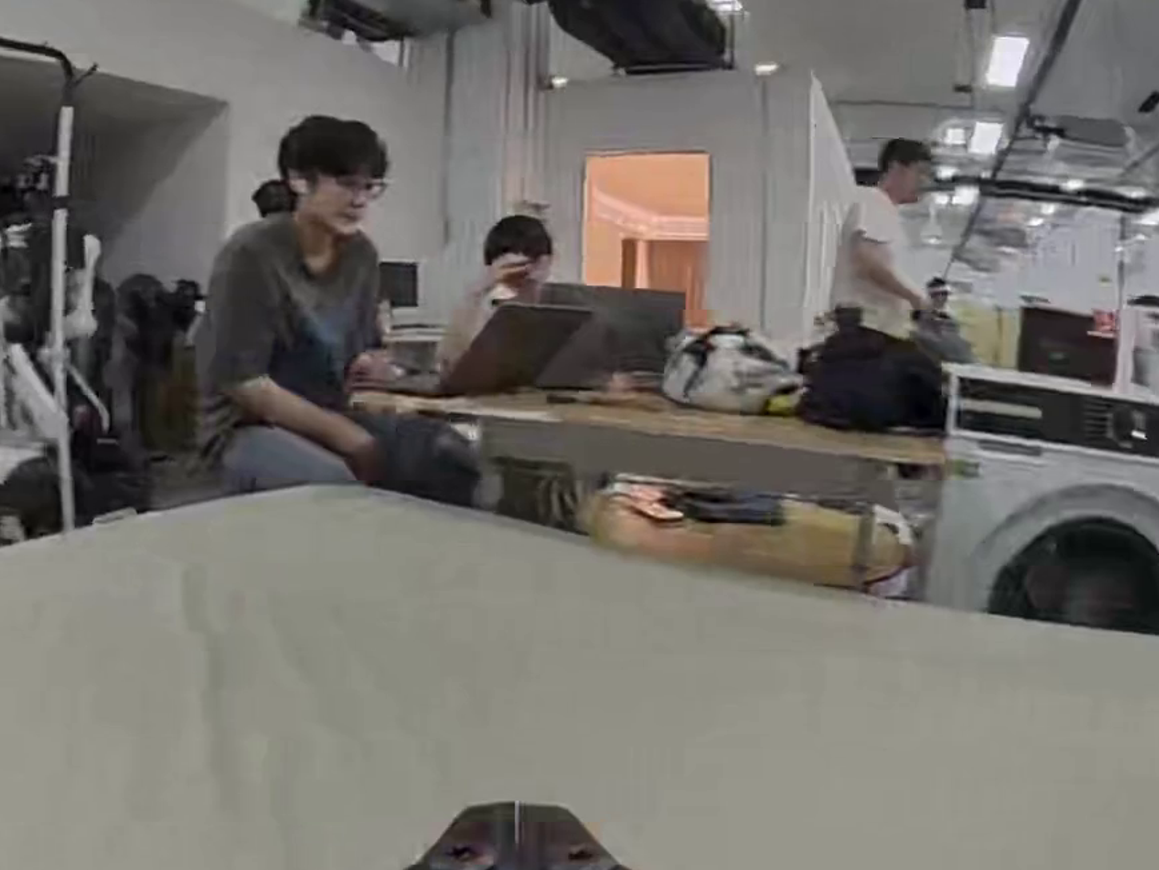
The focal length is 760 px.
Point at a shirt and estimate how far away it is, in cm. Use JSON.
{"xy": [279, 320], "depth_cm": 155.8}
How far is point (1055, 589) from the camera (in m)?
1.04
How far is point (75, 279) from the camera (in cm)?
264.2
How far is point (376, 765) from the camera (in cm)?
48.0
